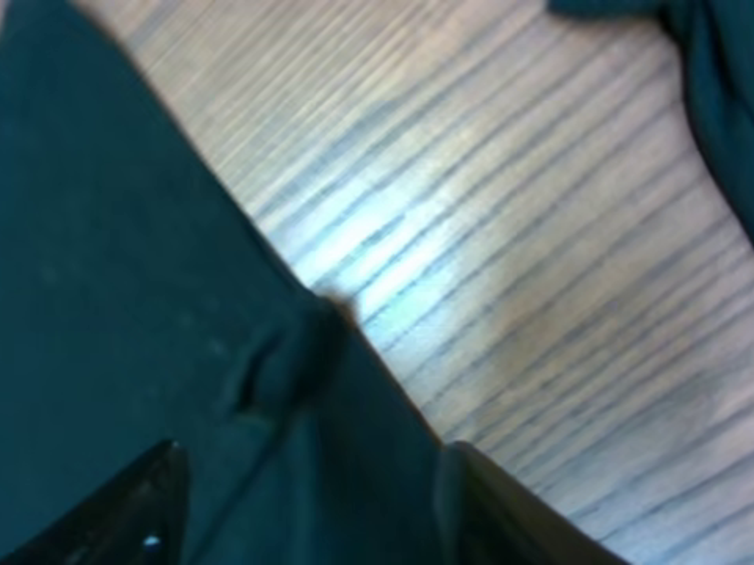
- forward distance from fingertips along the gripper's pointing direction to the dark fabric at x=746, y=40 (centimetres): 6.4
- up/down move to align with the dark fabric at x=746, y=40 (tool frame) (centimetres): 7.3 up
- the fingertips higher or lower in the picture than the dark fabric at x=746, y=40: lower
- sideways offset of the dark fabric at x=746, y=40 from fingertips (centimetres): 10.5 right
